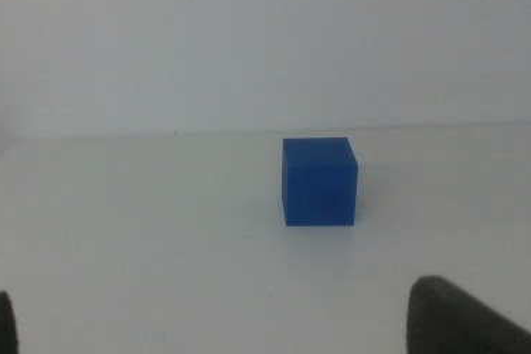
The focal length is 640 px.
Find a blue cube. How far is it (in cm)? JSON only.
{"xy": [320, 180], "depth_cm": 46.4}
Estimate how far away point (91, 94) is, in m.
0.634
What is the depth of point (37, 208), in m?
0.537
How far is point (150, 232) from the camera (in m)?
0.490
